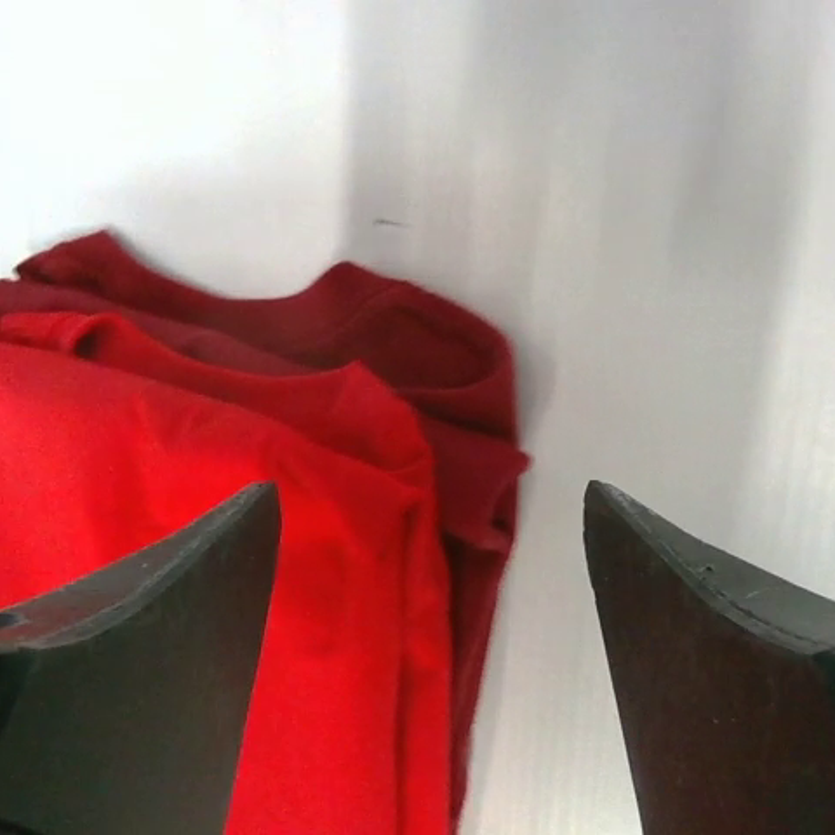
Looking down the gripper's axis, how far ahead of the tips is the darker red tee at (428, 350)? 65mm
